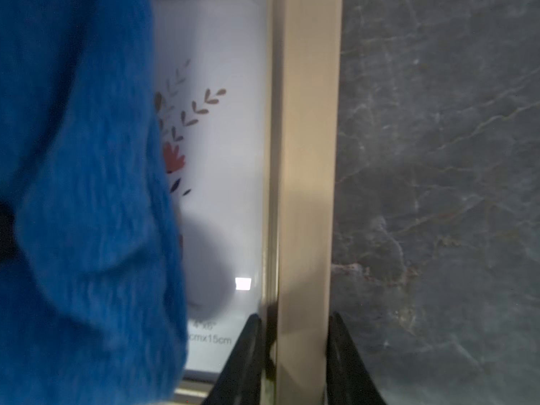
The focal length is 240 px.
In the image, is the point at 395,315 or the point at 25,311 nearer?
the point at 25,311

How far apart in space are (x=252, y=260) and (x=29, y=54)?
89 mm

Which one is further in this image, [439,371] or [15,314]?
[439,371]

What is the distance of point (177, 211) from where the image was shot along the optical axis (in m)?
0.105

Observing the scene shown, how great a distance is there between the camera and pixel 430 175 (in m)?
0.087

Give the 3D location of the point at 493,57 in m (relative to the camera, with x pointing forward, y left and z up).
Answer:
(0.079, -0.080, 0.048)

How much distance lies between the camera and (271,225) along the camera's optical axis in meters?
0.098

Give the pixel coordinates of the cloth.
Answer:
(55, 206)

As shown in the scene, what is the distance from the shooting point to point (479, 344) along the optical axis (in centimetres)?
8.9

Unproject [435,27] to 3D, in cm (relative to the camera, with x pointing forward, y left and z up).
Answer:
(8.2, -6.0, 5.9)

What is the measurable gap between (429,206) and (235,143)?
7.9 centimetres

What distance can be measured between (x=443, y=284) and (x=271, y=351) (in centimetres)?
7.0

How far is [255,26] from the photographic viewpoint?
0.297 ft

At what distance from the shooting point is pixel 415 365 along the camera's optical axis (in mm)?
95

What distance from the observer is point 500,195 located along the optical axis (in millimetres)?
83

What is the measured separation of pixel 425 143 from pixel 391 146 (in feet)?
0.040

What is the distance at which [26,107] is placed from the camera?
70mm
